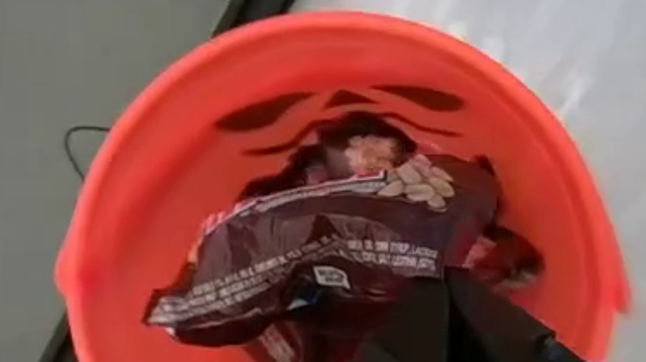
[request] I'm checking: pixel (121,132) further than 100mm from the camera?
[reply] Yes
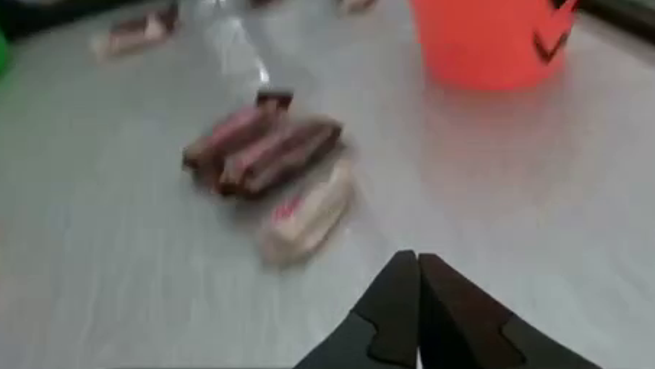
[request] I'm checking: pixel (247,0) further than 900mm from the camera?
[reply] No
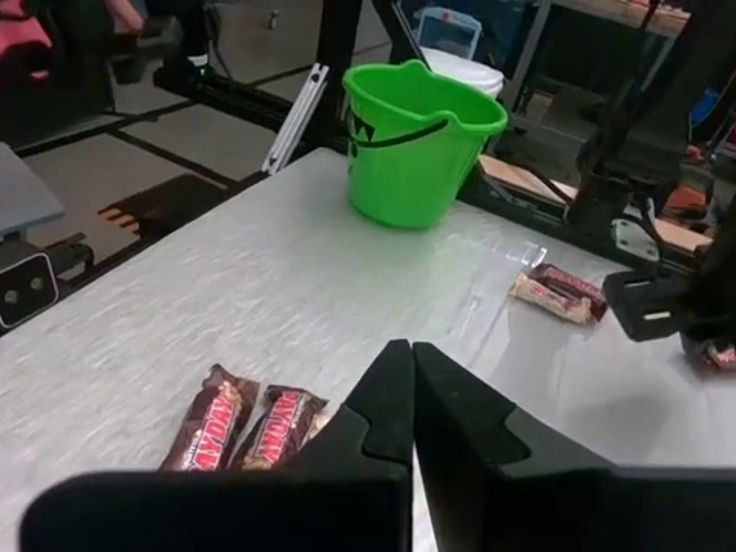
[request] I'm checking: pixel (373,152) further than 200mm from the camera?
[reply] Yes
